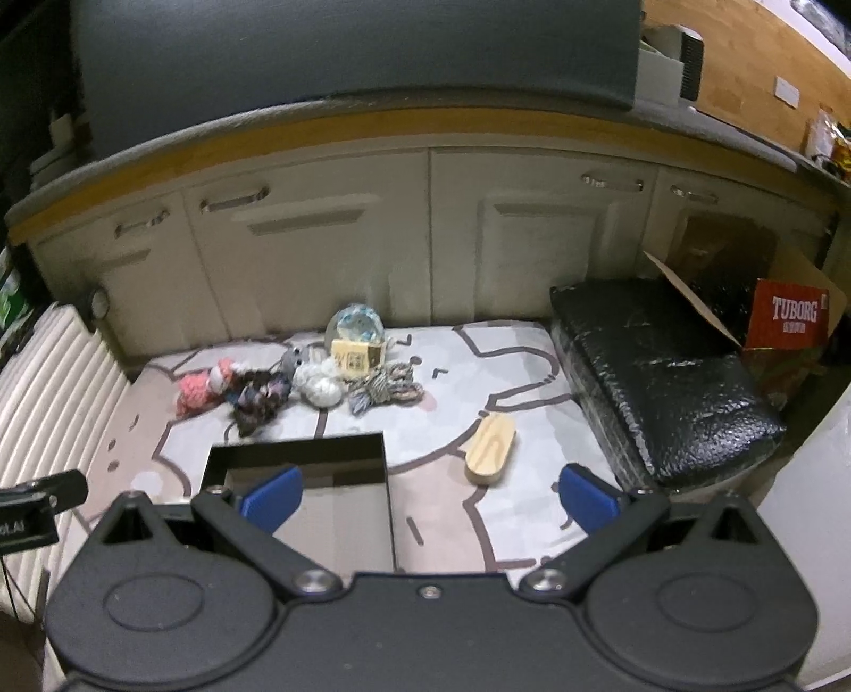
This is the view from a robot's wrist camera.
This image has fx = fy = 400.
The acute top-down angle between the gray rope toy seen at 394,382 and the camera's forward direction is 74 deg.
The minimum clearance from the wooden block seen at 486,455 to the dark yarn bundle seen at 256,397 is 24.3 cm.
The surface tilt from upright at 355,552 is 89 deg.
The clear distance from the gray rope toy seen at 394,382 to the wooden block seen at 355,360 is 1.9 cm.
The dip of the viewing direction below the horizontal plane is 39 deg.
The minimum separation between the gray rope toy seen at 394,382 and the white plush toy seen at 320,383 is 1.5 cm.
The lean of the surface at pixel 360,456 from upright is 4 deg.
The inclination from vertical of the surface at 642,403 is 82 deg.
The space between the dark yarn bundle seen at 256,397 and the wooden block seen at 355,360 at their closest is 4.8 cm.
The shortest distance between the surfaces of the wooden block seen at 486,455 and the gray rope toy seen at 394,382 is 9.6 cm.
